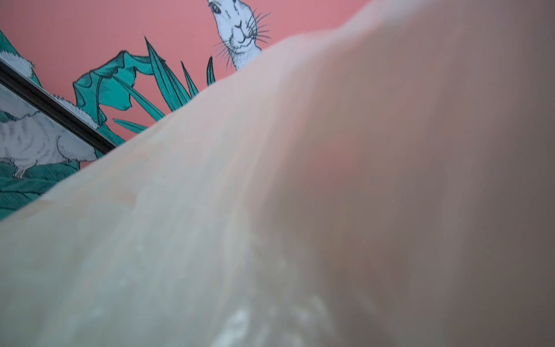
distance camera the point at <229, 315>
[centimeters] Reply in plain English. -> From the lens, the point at <229, 315> is about 14.2cm away.
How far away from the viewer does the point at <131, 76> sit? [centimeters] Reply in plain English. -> The estimated depth of the point at <131, 76> from the camera is 37.8cm.
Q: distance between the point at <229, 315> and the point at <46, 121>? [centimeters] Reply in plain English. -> The straight-line distance between the point at <229, 315> and the point at <46, 121> is 64.2cm.
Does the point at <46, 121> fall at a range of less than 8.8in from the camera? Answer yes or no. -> no
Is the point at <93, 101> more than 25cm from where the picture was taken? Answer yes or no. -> yes
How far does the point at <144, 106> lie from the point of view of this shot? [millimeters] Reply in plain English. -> Relative to the camera, the point at <144, 106> sits at a depth of 430mm.
